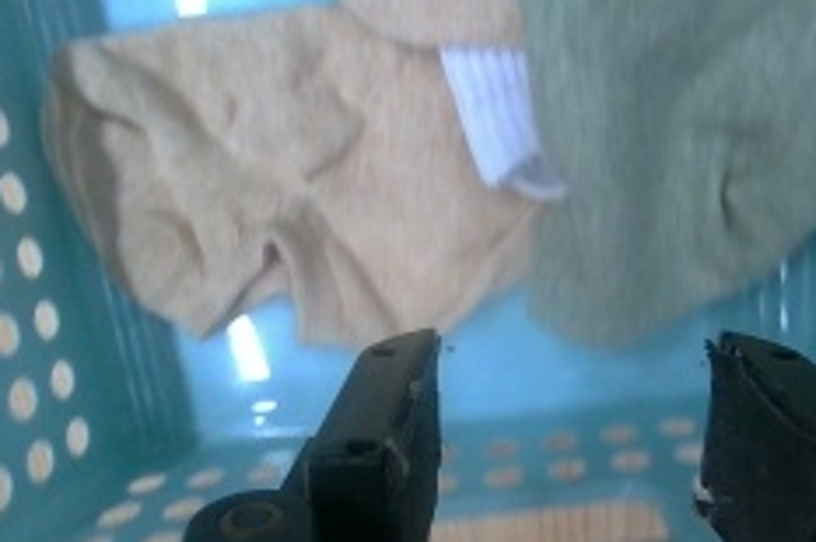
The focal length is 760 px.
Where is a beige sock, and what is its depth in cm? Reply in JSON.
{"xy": [260, 159], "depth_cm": 18.6}
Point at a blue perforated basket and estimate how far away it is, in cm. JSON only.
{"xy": [29, 428], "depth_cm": 17.1}
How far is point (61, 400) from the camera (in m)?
0.183
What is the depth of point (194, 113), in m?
0.184
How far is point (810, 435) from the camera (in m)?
0.077
